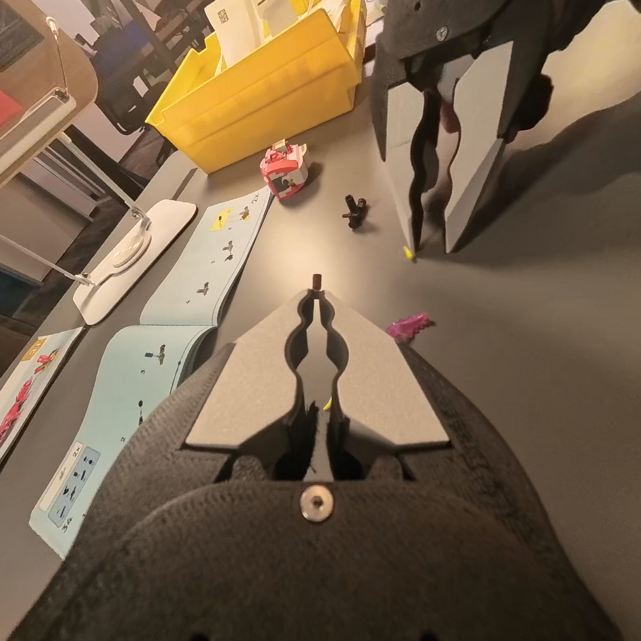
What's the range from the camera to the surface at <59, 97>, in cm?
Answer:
~31.0cm.
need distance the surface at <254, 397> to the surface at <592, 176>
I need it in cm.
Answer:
~24.0cm.
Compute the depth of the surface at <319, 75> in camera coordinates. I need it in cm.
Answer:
~31.4cm.
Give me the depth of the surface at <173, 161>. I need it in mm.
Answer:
~596mm.
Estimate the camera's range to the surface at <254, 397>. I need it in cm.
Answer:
~7.6cm.
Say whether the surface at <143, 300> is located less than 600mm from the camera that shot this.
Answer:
Yep.
